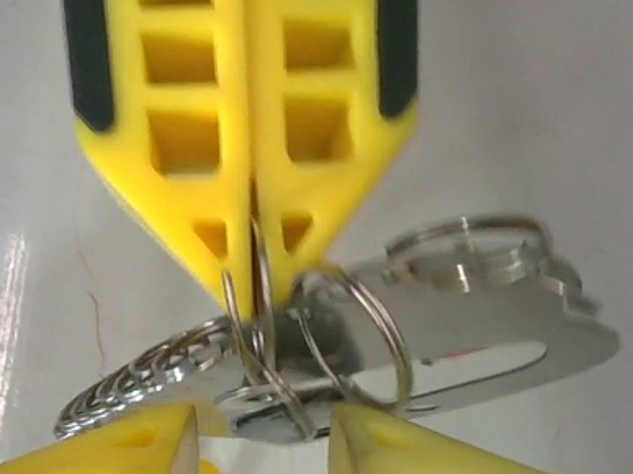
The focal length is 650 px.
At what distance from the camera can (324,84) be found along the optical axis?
9.4cm

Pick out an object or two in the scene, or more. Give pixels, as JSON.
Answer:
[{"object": "keyring", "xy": [291, 347]}]

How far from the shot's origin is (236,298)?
96 millimetres

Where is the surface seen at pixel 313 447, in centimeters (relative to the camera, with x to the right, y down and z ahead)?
(-0.2, 8.1, 25.4)

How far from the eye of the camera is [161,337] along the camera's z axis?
0.263 m

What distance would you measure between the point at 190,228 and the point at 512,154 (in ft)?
0.852

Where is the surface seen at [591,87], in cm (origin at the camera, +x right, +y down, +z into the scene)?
(14.3, -7.9, 34.6)

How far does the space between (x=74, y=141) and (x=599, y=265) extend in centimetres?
24.9

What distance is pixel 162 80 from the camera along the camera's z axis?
3.77 inches

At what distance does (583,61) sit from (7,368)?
32.1 cm

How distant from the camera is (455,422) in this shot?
10.46 inches

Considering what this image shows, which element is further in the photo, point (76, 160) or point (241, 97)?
point (76, 160)

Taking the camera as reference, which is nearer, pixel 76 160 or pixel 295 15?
pixel 295 15

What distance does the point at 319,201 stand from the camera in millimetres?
96

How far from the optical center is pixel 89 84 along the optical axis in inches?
3.45

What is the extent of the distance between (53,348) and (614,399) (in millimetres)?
231

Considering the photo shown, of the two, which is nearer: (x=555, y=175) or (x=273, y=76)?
(x=273, y=76)

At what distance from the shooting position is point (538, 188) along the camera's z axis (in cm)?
31.6
